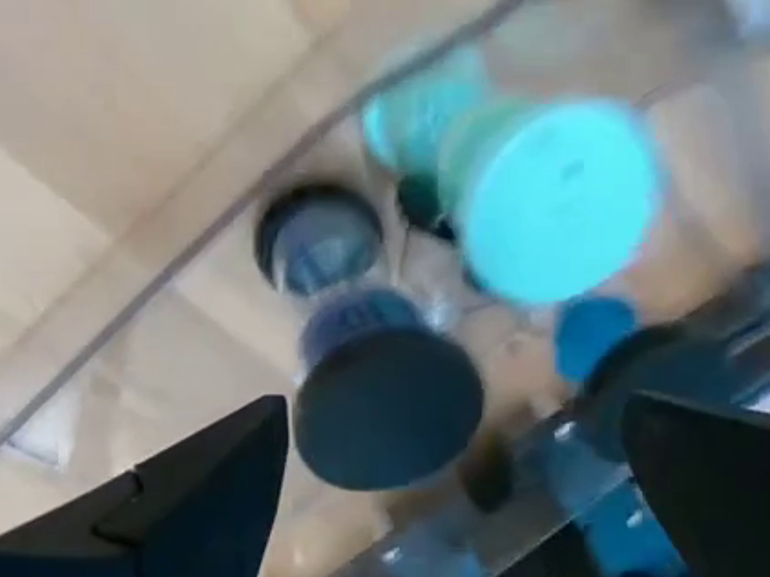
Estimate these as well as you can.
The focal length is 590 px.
Lining the jaws up with the mint-green cap located at x=550, y=196 requires a translation of 2 cm right and 4 cm up.
From the viewpoint of this photo, the black cylinder located at x=385, y=406 is 14 cm away.
